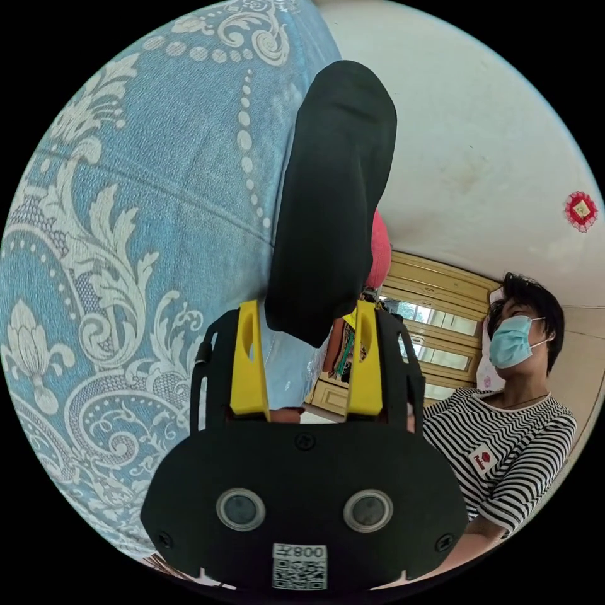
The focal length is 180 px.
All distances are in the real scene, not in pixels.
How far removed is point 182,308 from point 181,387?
57mm

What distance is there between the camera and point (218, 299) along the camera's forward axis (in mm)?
112

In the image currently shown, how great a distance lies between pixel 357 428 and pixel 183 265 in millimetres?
108

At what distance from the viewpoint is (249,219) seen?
0.377ft

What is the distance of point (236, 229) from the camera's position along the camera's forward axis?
4.24 inches

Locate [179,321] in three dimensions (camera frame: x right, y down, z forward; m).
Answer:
(-0.072, 0.008, 0.087)

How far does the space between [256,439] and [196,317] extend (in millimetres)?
82

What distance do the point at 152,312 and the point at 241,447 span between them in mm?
75

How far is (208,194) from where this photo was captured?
78mm

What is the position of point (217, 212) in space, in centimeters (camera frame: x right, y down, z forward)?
(-5.1, -5.6, 8.9)

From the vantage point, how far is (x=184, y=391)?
99mm

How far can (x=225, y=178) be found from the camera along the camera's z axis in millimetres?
83

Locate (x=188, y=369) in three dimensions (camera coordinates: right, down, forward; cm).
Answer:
(-7.8, 4.2, 10.0)

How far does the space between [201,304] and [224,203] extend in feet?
0.210

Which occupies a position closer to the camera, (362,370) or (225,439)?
(225,439)

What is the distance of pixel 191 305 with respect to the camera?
9.3cm

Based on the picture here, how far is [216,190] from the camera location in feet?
0.268

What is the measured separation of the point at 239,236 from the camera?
0.368ft

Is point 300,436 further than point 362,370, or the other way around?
point 362,370

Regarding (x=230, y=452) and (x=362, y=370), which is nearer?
(x=230, y=452)
